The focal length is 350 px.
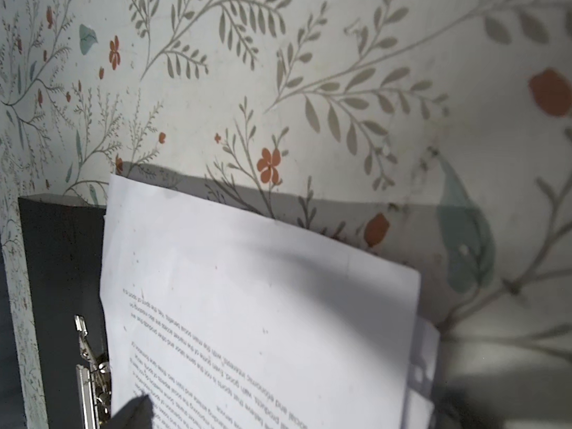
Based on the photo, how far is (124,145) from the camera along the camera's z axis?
21.4 centimetres

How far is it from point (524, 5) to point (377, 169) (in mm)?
46

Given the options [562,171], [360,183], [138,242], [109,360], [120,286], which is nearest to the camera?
[562,171]

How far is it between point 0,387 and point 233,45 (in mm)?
769

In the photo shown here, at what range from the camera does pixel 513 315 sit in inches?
3.12

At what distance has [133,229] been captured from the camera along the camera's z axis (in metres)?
0.201

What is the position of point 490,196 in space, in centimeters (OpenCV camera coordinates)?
(4.7, -0.4, 8.0)

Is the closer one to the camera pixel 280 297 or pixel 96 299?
pixel 280 297

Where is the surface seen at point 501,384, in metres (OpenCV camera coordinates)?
(0.052, 0.038, 0.083)

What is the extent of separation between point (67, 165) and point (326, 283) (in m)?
0.273

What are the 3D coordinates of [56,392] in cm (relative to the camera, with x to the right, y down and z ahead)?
(-25.7, 18.7, 40.3)

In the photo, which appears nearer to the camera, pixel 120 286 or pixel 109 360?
pixel 120 286

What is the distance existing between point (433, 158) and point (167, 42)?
13.7 centimetres

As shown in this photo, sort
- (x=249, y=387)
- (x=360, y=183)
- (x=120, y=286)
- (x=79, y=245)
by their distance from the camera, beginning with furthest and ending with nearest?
1. (x=79, y=245)
2. (x=120, y=286)
3. (x=249, y=387)
4. (x=360, y=183)

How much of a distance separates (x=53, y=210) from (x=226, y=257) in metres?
0.251

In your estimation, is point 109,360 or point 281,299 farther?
point 109,360

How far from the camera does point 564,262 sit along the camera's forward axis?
0.071 m

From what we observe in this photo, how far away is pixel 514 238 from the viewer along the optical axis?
0.077 m

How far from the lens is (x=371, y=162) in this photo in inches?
3.96

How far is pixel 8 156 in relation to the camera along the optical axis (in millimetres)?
456

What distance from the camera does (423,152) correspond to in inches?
3.53

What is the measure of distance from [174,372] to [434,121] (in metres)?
0.169

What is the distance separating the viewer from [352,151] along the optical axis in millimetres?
104
